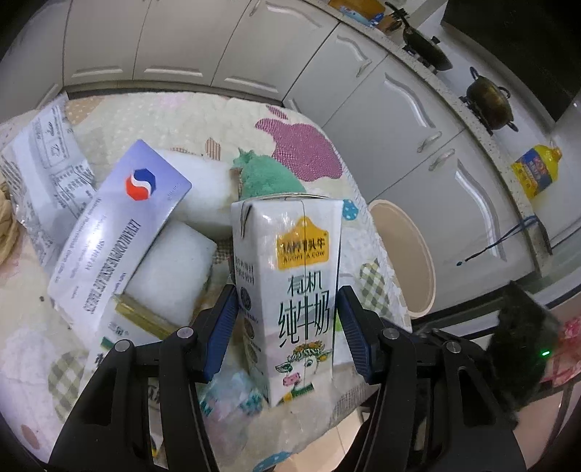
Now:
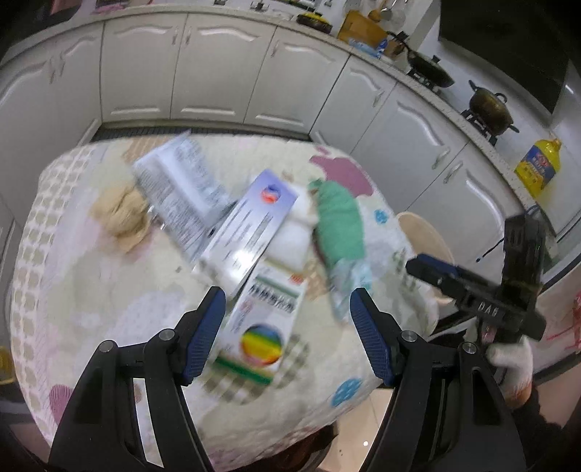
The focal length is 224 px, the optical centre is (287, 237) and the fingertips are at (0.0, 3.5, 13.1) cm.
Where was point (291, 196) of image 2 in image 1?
[180, 184]
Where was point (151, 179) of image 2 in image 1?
[11, 169]
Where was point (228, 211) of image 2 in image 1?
[79, 217]
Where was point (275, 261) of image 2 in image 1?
[136, 305]
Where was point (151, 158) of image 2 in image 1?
[14, 139]
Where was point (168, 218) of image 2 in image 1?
[27, 224]
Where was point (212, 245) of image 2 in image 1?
[56, 275]
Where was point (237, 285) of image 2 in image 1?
[92, 337]
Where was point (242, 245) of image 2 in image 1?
[92, 275]
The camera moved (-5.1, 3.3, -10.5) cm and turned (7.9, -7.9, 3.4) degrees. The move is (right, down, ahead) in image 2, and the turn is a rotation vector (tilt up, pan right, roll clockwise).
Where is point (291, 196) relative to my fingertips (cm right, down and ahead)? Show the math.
Same point in image 1: (180, 184)
Lens distortion: too large to triangulate
Estimated depth ≈ 23.2 cm
Right of the camera ≈ 0.5 cm
Down from the camera ≈ -4.4 cm
From the fingertips = (right, down, depth) - fingertips = (0.5, -4.4, 23.2) - (0.0, 3.5, 13.1) = (0.5, -7.9, 10.1) cm
Between the fingers? no
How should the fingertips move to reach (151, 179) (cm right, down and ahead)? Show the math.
Same point in image 1: (11, 169)
Lens distortion: too large to triangulate
Estimated depth ≈ 18.5 cm
Right of the camera ≈ -13.3 cm
Down from the camera ≈ -5.7 cm
From the fingertips = (right, down, depth) - fingertips = (-13.3, -5.7, 18.5) - (0.0, 3.5, 13.1) = (-13.3, -9.2, 5.4) cm
Between the fingers? no
